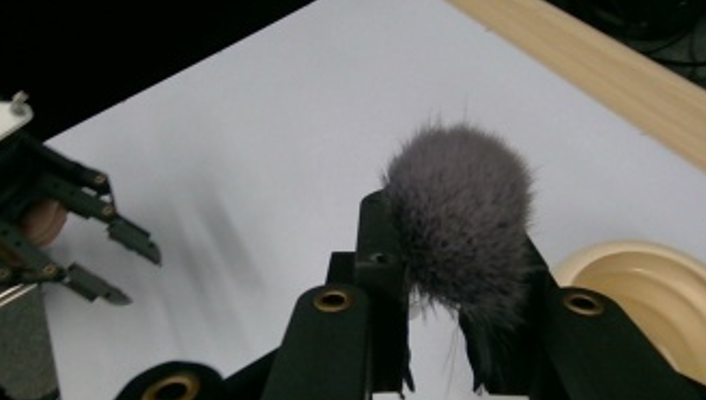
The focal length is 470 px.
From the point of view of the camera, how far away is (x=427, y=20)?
1.712ft

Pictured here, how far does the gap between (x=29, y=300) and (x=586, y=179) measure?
1.452m

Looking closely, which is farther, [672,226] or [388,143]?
[388,143]

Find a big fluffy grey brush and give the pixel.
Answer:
(459, 218)

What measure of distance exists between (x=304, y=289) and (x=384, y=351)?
0.301 meters

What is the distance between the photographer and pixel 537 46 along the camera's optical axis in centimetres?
49.1

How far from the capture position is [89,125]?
55.3cm

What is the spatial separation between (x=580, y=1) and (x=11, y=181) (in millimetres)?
1457

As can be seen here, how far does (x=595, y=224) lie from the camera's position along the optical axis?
34.3cm

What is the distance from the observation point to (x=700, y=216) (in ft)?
1.076

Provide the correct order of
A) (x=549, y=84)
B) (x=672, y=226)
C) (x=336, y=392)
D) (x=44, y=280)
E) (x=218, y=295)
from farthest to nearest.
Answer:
(x=549, y=84) > (x=218, y=295) > (x=672, y=226) > (x=44, y=280) > (x=336, y=392)

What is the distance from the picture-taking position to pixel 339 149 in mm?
447

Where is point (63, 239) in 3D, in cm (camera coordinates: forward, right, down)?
(46.8, -27.8, 3.8)

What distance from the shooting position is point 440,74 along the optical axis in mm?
471

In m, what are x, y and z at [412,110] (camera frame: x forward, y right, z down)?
(0.453, 0.058, -0.087)

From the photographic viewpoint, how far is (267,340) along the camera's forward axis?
14.07 inches

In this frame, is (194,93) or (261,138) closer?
(261,138)

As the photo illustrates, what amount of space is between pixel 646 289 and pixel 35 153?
384 millimetres
